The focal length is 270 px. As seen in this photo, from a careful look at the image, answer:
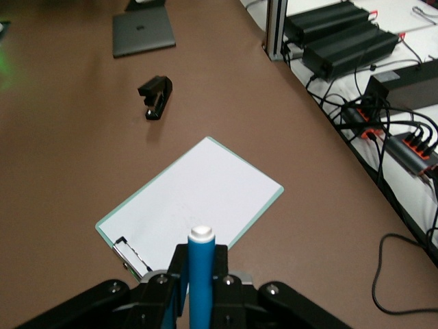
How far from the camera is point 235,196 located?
0.52 m

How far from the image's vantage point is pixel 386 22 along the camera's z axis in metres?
0.91

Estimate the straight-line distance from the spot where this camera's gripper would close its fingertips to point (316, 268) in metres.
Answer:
0.34

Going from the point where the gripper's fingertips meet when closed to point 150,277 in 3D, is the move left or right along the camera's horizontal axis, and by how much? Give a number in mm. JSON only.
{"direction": "left", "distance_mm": 23}

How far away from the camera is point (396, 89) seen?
1.893ft

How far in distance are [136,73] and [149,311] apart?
2.717ft

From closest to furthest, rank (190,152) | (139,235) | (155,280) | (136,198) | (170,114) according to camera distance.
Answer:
(155,280) < (139,235) < (136,198) < (190,152) < (170,114)

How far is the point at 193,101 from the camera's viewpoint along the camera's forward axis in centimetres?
71.1

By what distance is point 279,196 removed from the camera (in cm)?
51.7

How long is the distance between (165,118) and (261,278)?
444 millimetres

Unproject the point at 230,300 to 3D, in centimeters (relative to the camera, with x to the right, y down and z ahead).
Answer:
(0.4, 5.2, 10.3)

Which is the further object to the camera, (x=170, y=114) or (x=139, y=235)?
(x=170, y=114)

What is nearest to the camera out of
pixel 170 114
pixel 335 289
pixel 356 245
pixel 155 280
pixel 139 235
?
pixel 155 280

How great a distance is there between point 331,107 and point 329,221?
31.8 cm

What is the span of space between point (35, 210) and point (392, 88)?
2.632 ft

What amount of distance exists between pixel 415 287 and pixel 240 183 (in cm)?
32.9

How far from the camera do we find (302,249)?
0.45 meters

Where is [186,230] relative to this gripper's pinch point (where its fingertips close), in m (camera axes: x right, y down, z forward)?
(-0.052, 0.059, 0.322)

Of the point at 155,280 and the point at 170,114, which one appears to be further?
the point at 170,114

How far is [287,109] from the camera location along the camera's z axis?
2.188 feet

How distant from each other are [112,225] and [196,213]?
16.3cm

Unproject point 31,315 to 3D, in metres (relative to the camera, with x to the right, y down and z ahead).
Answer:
(-0.302, 0.237, 0.419)

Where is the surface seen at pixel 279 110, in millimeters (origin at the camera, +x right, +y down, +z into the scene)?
(148, -138, 665)

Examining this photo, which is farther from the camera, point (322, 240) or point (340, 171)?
point (340, 171)

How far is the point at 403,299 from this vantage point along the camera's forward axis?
0.40 meters

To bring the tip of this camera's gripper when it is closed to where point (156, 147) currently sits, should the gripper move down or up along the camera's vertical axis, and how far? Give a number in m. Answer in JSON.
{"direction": "up", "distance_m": 0.102}

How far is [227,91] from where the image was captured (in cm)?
72.7
